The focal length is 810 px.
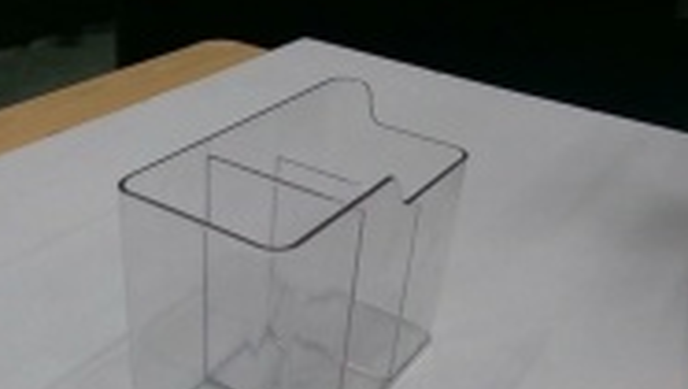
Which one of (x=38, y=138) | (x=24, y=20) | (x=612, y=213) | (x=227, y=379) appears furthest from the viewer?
(x=24, y=20)

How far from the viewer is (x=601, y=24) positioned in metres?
0.916

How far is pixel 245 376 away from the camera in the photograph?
23.4 centimetres

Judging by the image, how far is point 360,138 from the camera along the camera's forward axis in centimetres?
33.2

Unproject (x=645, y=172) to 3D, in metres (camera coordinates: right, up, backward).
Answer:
(0.188, 0.013, -0.526)

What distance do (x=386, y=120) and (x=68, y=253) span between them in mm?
264

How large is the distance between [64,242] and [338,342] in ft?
0.636

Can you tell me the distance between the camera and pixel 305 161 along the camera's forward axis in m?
0.317

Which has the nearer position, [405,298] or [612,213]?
[405,298]

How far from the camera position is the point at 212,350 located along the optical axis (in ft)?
0.774

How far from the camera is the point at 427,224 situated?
291 millimetres

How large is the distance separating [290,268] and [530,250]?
9.56 inches

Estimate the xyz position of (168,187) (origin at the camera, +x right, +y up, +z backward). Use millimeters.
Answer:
(-55, 2, -249)

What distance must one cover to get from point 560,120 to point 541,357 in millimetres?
291

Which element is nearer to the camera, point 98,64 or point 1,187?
point 1,187

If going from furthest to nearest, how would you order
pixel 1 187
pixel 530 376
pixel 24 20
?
1. pixel 24 20
2. pixel 1 187
3. pixel 530 376

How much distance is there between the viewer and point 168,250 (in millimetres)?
227

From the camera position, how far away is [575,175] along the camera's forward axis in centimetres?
51.4

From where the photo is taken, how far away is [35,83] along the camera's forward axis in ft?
7.530

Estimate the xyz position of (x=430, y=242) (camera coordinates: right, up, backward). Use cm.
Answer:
(3.2, -1.8, -30.1)

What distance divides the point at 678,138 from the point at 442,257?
0.331m

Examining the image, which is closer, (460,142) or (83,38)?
(460,142)

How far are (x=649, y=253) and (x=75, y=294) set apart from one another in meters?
0.291
